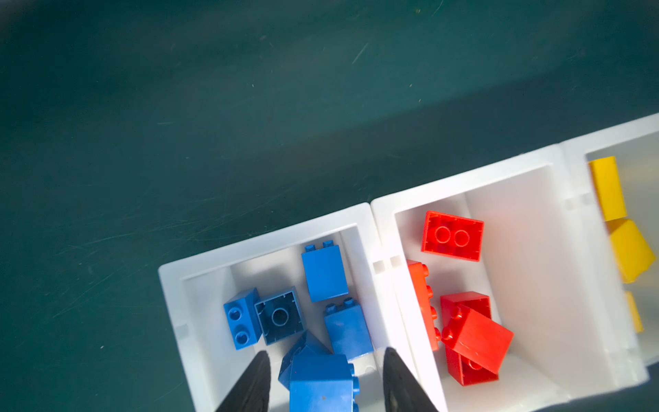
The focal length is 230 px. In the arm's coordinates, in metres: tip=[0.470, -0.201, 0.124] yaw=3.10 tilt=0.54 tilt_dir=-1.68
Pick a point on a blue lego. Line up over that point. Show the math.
Blue lego: pixel (323, 263)
Spot straight below the gripper: (318, 293)
Offset right in the image ≈ 0.004 m
Offset up in the image ≈ 0.022 m
Image right, in the arm's axes = (cos(yaw), sin(yaw)) = (cos(3.10), sin(3.10)) = (-0.999, 0.042)
Image up, in the arm's axes = (-sin(yaw), cos(yaw)) = (-0.042, -0.999)
Move = offset right × image right + offset up × image up = 0.004 × (-0.999, 0.042) + 0.022 × (-0.042, -0.999) = (-0.005, -0.022) m
Goal = tip + move = (0.470, -0.201) + (-0.005, -0.022) = (0.465, -0.223) m
Length of the move = √((-0.005)² + (-0.022)²) = 0.023 m
Lined up already (within 0.02 m)? 0.023 ≥ 0.02, so no
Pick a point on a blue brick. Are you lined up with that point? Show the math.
Blue brick: pixel (344, 318)
Spot straight below the gripper: (318, 293)
Offset right in the image ≈ 0.021 m
Offset up in the image ≈ -0.019 m
Image right, in the arm's axes = (cos(yaw), sin(yaw)) = (cos(3.10), sin(3.10)) = (-0.999, 0.042)
Image up, in the arm's axes = (-sin(yaw), cos(yaw)) = (-0.042, -0.999)
Move = offset right × image right + offset up × image up = 0.021 × (-0.999, 0.042) + (-0.019) × (-0.042, -0.999) = (-0.020, 0.020) m
Goal = tip + move = (0.470, -0.201) + (-0.020, 0.020) = (0.450, -0.181) m
Length of the move = √((-0.020)² + 0.020²) = 0.028 m
Lined up (within 0.02 m)? 0.028 ≥ 0.02, so no
